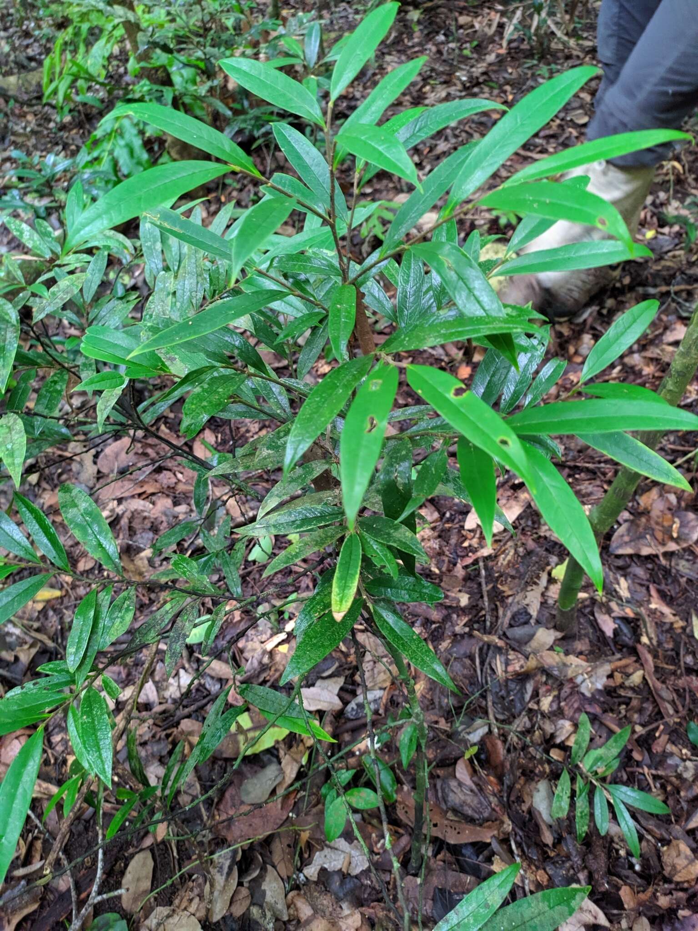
depth order the dry brown leaf at pixel <137, 882> vs the white shoe at pixel <567, 234> - farther	the white shoe
the surface at <675, 530> camera distance	34 inches
closer to camera (the surface at <653, 86> vs the surface at <667, 742>)	the surface at <667, 742>
depth reading for the surface at <97, 746>	17 inches
